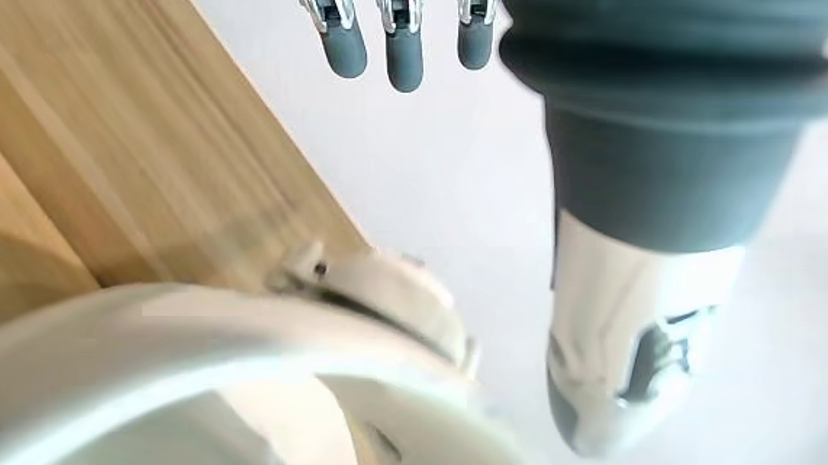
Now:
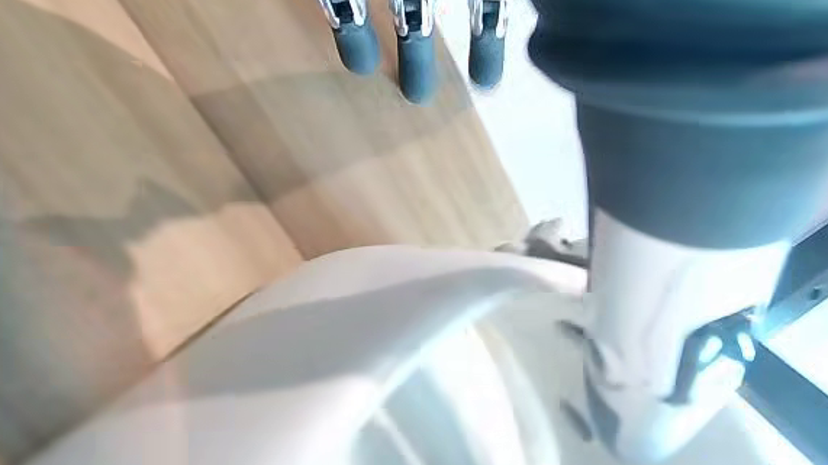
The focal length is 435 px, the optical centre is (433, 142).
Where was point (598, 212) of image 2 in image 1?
on the gripper
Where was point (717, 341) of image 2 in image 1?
on the gripper
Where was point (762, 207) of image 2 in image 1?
on the gripper
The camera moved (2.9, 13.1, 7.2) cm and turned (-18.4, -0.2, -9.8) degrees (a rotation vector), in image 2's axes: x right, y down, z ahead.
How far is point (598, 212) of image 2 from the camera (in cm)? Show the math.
Match in image 1: it moves with the camera, so can't triangulate
Depth ≈ 4.8 cm
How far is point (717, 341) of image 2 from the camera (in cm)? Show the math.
Match in image 1: it moves with the camera, so can't triangulate
Depth ≈ 5.4 cm
